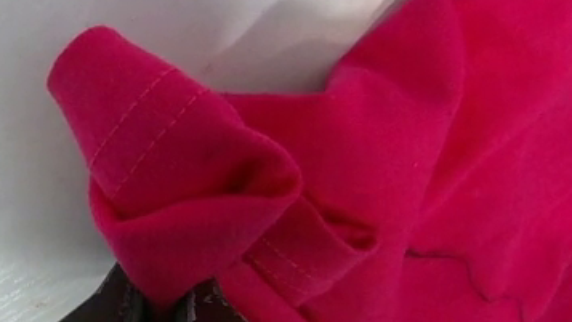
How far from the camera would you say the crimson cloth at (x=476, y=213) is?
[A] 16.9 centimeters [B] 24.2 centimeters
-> A
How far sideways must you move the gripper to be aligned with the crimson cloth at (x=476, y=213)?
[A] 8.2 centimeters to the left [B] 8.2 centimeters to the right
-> B
